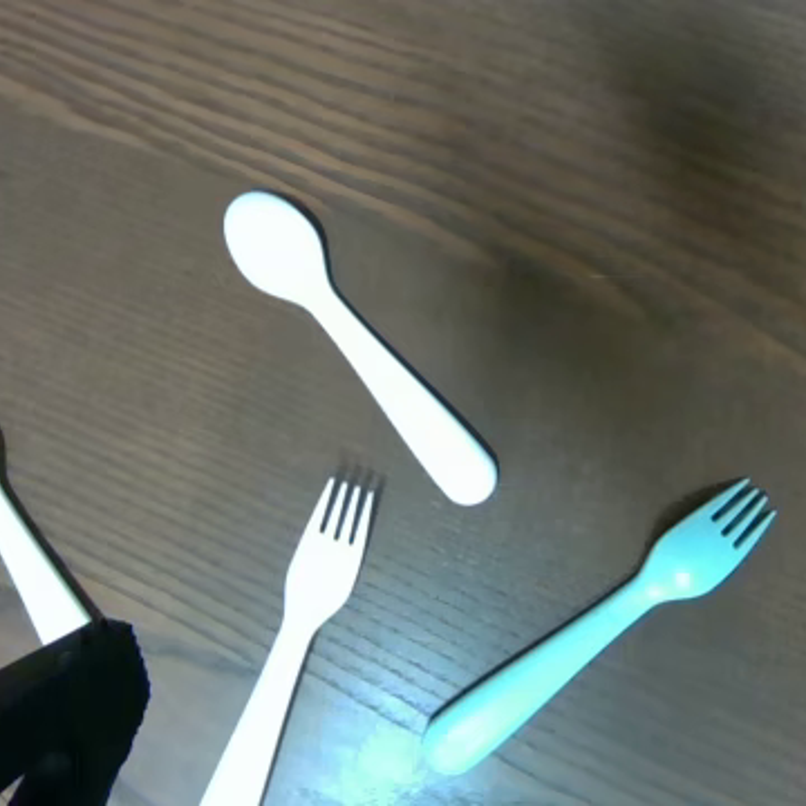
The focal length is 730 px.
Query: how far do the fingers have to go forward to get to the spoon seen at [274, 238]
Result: 22.5 cm
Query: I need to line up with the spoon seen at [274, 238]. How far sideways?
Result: left: 8.0 cm
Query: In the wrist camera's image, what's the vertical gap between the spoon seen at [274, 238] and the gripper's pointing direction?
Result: up: 0.3 cm
